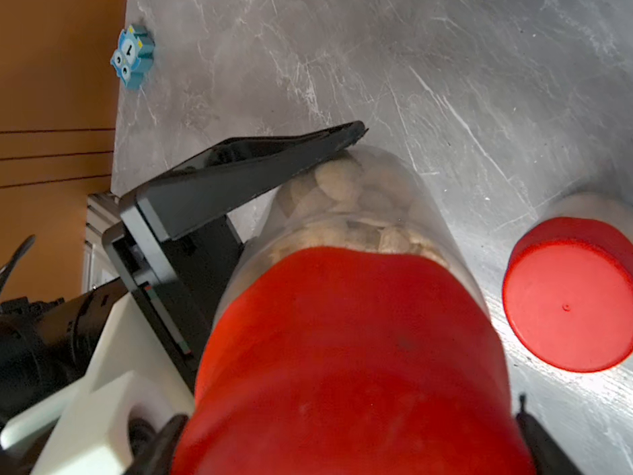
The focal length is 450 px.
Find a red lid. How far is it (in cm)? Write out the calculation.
Location: (578, 276)
Edges: (560, 368), (597, 221)
Size in the image = sqrt((597 - 560)^2 + (368 - 221)^2) = 152 px
True size ≈ 7.2 cm
Depth = focal length * true size / size in the image = 450 * 7.2 / 152 = 21.3 cm
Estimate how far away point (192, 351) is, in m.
0.171
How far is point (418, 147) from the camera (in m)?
0.401
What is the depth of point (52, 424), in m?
0.123
